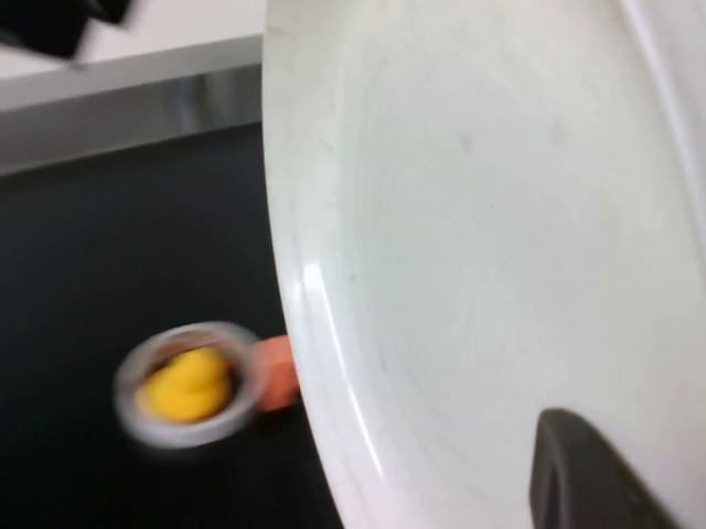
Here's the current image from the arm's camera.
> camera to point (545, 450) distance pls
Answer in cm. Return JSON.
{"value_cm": 10.9}
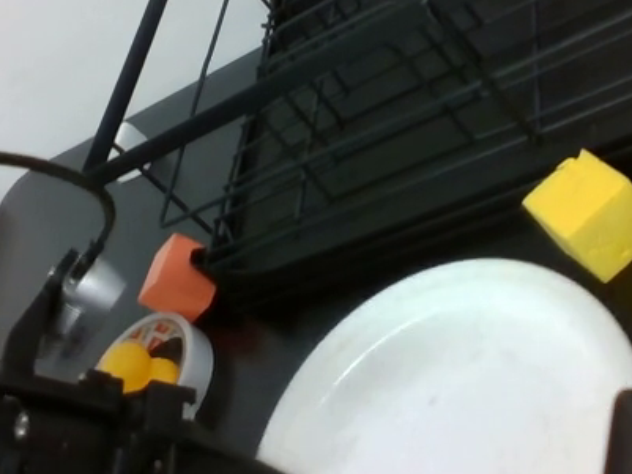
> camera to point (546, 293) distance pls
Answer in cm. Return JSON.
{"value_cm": 39.5}
